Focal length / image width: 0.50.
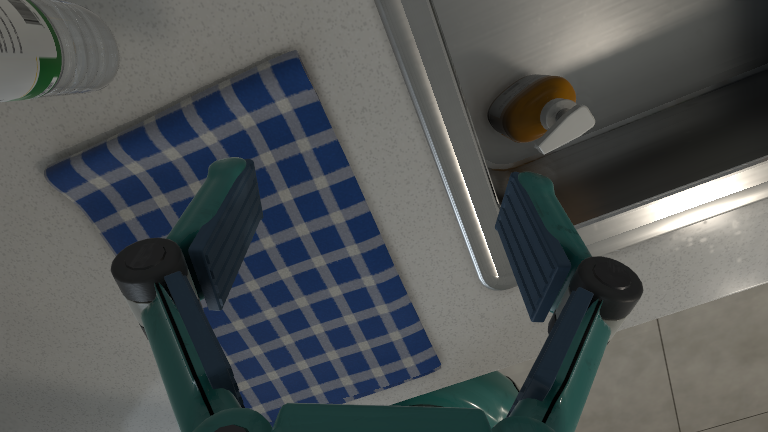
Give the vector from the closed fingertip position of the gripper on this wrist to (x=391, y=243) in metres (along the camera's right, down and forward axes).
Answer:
(0.008, 0.030, 0.224)

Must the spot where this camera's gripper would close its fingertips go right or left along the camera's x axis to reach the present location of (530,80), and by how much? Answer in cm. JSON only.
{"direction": "right", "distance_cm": 15.9}

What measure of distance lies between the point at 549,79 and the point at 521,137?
62 mm

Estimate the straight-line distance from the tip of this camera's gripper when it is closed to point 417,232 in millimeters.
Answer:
224

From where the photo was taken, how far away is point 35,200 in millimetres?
344

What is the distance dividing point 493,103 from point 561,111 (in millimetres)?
124

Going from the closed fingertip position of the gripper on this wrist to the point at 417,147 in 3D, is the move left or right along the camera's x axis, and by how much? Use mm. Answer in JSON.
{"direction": "right", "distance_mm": 29}

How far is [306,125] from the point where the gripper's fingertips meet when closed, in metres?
0.201

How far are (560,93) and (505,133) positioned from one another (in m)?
0.067

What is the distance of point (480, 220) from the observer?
0.351 m

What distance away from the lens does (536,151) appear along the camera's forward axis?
50.3cm

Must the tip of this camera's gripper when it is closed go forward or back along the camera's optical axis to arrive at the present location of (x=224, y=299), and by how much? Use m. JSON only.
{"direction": "back", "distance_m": 0.025}

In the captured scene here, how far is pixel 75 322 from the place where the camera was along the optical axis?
0.388 m

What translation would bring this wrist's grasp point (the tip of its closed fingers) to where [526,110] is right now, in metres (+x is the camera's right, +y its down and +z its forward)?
(0.142, -0.100, 0.257)

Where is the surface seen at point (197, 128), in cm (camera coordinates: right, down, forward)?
(-14.7, -6.9, 31.1)

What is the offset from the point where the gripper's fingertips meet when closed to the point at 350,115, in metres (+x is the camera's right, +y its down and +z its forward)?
(-0.026, -0.076, 0.184)

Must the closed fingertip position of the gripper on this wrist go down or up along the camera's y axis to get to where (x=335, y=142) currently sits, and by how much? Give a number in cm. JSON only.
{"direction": "up", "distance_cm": 5.5}

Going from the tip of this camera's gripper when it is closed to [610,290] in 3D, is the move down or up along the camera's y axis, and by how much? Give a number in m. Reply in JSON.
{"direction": "down", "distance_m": 0.022}

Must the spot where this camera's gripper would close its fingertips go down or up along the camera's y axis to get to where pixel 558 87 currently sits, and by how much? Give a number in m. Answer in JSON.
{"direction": "up", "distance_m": 0.121}

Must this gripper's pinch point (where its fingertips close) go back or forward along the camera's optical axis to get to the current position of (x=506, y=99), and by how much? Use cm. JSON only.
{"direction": "forward", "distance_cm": 29.9}
